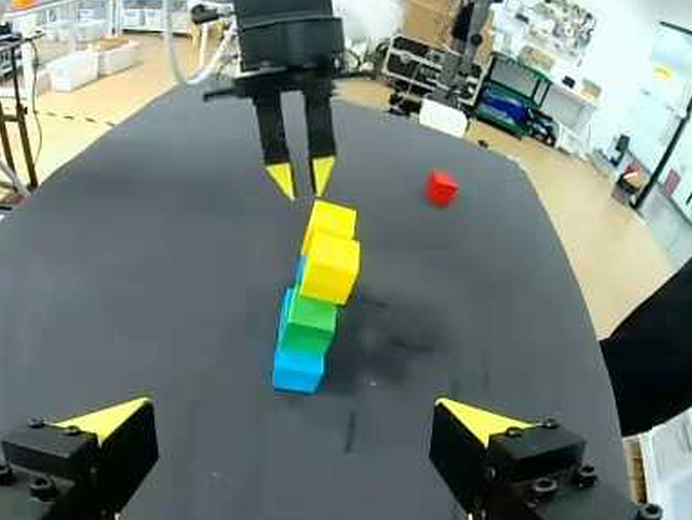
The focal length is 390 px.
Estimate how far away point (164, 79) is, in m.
2.666
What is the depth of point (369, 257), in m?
0.376
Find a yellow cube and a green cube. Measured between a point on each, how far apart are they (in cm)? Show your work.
Yellow cube: pixel (335, 257), depth ≈ 23.1 cm
Green cube: pixel (309, 320), depth ≈ 23.3 cm
Offset across the image ≈ 4.1 cm
Depth offset = 23.3 - 23.1 = 0.2 cm
Total distance = √(offset across the image² + depth offset²) = √(4.1² + 0.2²) = 4.1 cm
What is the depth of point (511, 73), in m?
3.035
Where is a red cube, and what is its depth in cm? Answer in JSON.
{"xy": [438, 188], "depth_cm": 46.5}
